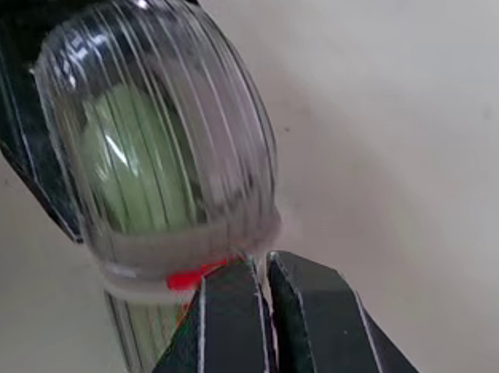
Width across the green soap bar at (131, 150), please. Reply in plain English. Best guess: 2.0 centimetres.
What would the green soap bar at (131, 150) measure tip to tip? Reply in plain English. close to 3.2 centimetres
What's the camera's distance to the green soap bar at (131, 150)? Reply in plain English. 13.3 centimetres, roughly.
